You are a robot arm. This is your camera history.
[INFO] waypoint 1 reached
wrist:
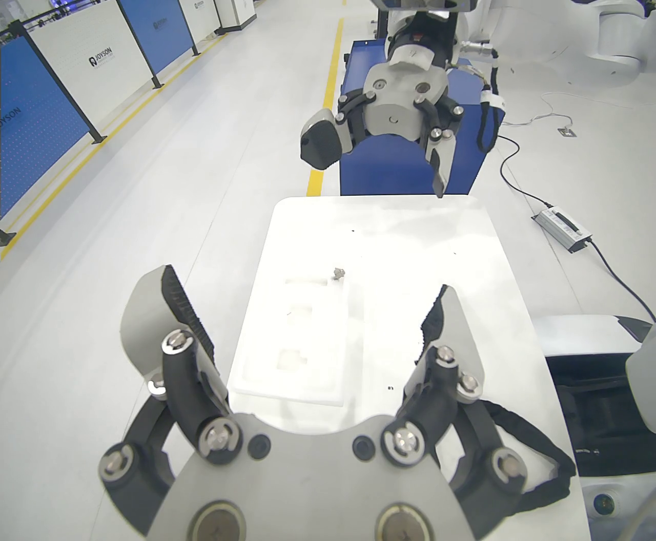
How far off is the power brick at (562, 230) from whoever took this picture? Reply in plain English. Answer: Its depth is about 4.0 ft.
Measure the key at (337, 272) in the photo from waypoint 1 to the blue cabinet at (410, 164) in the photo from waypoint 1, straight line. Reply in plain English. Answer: I'd say 1.3 ft.
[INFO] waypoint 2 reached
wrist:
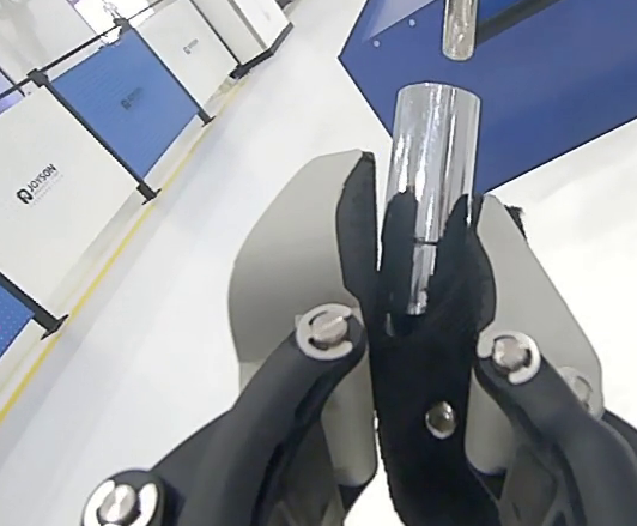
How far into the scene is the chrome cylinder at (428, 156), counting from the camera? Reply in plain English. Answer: Around 0.4 ft.
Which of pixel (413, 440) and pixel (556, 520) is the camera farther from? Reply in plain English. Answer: Pixel (413, 440).
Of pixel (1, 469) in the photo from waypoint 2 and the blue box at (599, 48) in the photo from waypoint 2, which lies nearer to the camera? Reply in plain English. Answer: The nearer one is the blue box at (599, 48) in the photo from waypoint 2.
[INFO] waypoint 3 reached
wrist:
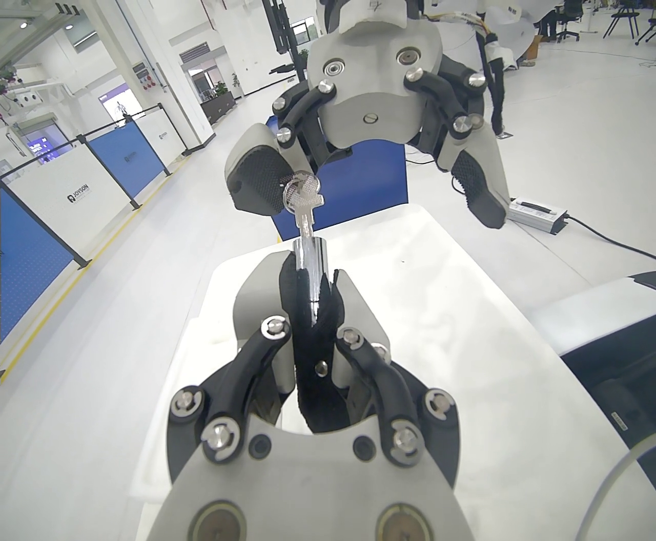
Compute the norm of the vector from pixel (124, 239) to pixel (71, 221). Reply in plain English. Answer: 2.0 ft
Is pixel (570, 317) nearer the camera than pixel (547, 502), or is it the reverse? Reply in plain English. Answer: Pixel (547, 502) is in front.
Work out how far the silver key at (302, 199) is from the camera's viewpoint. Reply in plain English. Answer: Its depth is about 0.4 ft.
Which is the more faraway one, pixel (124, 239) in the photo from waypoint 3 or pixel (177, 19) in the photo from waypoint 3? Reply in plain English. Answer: Pixel (177, 19) in the photo from waypoint 3 is farther.
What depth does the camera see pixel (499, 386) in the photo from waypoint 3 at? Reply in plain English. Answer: I'd estimate 1.0 ft.
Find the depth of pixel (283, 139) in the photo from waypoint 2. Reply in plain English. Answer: Looks like 12.2 ft.
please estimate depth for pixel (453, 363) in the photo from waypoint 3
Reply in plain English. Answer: It's roughly 1.1 ft from the lens.
